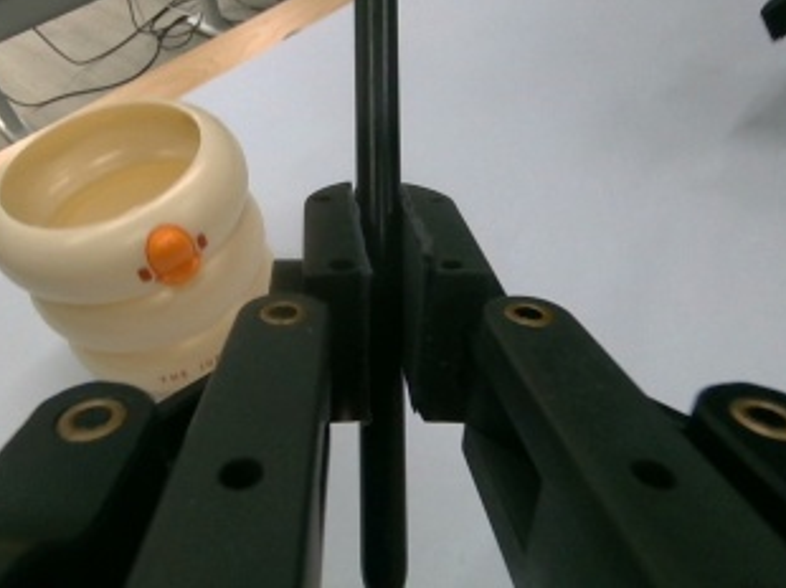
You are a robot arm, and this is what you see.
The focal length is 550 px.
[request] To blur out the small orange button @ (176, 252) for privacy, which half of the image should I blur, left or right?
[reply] left
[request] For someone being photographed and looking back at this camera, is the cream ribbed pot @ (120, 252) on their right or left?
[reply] right
